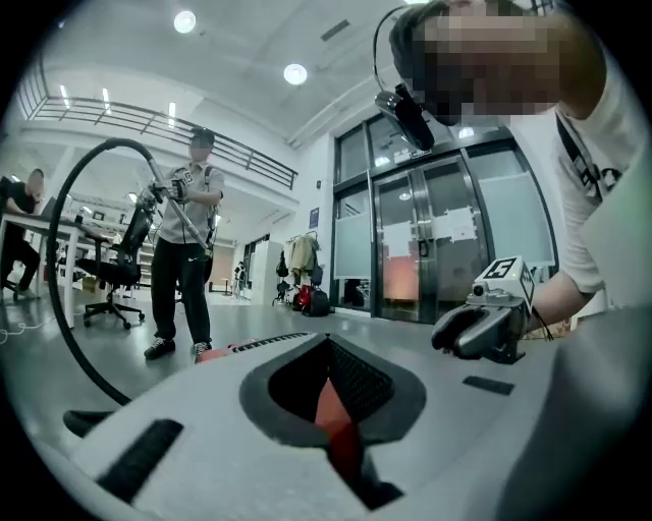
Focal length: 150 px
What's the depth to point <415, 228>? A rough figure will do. about 216 centimetres
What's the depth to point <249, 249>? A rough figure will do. about 684 centimetres
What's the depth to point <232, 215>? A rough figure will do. about 428 centimetres
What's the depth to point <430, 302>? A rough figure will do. about 188 centimetres
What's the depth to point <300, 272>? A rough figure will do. about 294 centimetres
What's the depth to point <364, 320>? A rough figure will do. about 228 centimetres
